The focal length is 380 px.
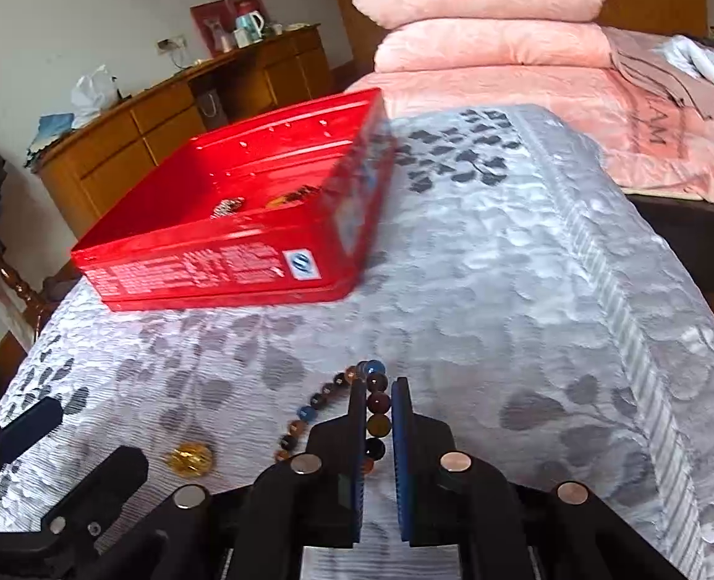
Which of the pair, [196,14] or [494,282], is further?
[196,14]

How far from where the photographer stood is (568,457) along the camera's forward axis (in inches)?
4.59

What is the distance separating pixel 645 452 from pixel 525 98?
73.0 cm

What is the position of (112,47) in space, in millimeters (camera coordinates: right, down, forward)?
(-1432, -1385, 1519)

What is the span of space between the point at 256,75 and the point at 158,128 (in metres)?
0.854

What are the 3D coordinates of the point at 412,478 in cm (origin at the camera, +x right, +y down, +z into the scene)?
(1.1, 3.8, 7.0)

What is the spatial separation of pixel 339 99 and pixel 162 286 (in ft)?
0.805

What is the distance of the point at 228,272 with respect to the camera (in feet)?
0.732

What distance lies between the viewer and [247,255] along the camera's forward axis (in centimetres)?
21.0

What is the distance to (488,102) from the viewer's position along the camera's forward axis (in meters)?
0.670

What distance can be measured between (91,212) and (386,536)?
173.0 centimetres

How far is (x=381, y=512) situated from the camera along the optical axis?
4.90 inches

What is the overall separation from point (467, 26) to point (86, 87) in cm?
158.9

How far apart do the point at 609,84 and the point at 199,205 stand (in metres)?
0.816

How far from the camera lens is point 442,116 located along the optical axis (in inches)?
16.41

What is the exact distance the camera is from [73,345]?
0.274 metres

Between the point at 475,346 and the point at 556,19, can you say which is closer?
the point at 475,346

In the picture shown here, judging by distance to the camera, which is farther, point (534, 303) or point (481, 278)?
point (481, 278)

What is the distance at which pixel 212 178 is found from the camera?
0.437 meters

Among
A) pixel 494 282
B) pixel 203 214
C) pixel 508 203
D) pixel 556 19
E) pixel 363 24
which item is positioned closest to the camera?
pixel 494 282

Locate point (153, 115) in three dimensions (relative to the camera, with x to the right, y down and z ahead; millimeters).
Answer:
(-972, -818, 1479)

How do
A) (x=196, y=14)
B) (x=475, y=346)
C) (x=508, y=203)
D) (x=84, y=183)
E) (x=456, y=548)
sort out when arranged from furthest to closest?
(x=196, y=14) > (x=84, y=183) > (x=508, y=203) > (x=475, y=346) > (x=456, y=548)

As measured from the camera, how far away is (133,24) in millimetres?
1581
